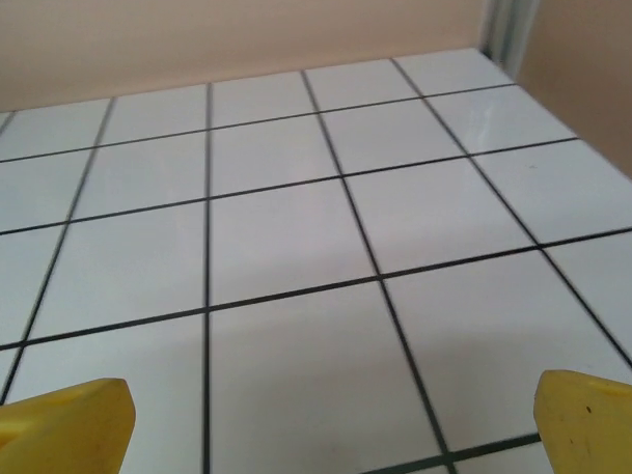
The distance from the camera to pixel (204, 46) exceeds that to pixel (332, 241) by 19.0 cm.
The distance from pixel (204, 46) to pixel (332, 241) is 31.3 cm.
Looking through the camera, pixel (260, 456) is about 17.2 cm away.
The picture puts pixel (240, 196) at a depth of 29.9 cm.
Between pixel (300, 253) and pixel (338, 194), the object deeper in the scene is pixel (338, 194).
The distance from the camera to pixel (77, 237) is 28.0 cm.
